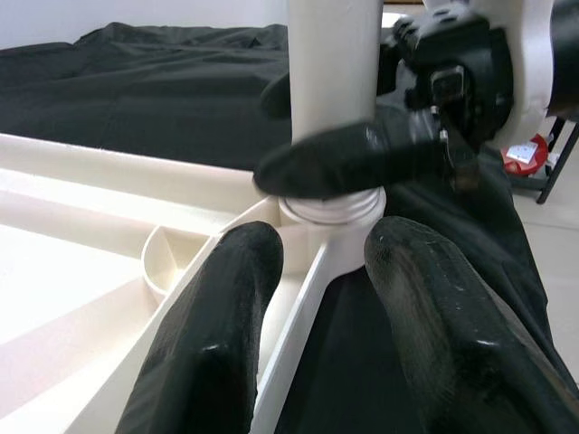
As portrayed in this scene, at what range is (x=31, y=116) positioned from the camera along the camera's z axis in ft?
1.079

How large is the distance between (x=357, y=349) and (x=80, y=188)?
0.649 feet

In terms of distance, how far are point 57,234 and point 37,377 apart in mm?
98

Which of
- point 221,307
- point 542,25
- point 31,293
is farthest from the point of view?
point 31,293

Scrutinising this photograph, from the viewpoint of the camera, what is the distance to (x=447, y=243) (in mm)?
76

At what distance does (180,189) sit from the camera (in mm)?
220

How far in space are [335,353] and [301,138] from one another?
0.093m

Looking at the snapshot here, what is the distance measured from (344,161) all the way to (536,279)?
0.132 metres

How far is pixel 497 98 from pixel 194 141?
21.4cm

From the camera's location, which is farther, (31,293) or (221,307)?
(31,293)

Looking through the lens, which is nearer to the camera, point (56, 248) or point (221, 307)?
point (221, 307)

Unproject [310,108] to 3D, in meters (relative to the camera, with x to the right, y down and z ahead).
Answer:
(0.008, -0.045, 0.157)

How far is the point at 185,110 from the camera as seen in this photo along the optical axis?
0.327 m

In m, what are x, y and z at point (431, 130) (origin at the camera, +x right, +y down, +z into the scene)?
(0.052, -0.032, 0.139)

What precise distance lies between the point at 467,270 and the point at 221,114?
0.286 meters

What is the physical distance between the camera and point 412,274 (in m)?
0.071

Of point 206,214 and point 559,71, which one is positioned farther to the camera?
point 206,214

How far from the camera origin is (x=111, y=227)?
0.207 metres

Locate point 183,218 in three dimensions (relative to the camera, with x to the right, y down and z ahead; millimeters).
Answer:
(-61, 1, 209)

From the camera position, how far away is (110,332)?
0.541 feet

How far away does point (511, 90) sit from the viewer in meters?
0.139

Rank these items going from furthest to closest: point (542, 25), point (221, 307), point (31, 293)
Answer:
point (31, 293), point (542, 25), point (221, 307)

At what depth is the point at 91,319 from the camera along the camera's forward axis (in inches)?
6.30
